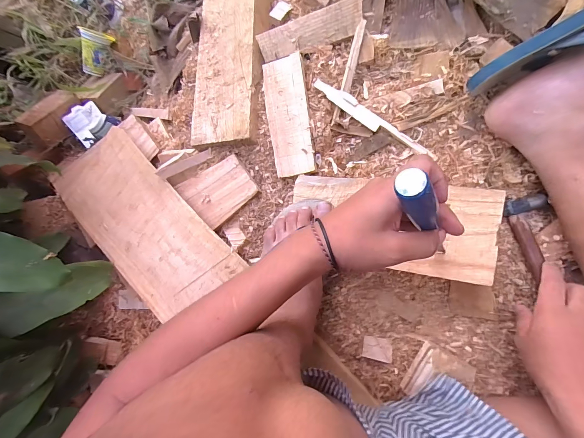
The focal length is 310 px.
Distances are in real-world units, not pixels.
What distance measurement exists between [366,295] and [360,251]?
227 mm

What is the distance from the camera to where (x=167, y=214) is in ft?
1.731

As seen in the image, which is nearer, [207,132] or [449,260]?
[449,260]

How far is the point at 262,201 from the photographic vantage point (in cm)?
52.4

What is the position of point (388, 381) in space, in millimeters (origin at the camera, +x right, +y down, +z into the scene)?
(133, 223, 425)

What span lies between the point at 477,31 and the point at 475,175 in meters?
0.211

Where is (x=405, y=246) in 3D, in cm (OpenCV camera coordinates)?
(9.1, 2.2, 24.8)

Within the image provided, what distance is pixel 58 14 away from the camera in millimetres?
840

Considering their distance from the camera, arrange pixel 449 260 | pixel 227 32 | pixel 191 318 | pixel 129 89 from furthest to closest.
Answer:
pixel 129 89, pixel 227 32, pixel 449 260, pixel 191 318

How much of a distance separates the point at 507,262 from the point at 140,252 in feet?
1.868

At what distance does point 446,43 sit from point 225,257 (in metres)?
0.476

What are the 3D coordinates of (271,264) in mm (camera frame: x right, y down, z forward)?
(-18, 39, 264)

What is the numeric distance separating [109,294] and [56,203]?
0.234 metres

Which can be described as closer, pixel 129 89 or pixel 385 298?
pixel 385 298

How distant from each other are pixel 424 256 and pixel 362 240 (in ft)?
0.171

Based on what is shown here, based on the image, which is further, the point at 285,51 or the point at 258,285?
the point at 285,51

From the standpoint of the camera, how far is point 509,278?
40.5cm

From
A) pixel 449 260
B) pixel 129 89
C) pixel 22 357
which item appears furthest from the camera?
pixel 129 89

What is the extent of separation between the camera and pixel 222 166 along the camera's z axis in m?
0.529

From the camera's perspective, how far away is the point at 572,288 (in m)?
0.352

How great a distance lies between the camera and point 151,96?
70.1cm

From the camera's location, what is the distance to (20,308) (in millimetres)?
450

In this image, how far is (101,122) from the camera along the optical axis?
2.162ft
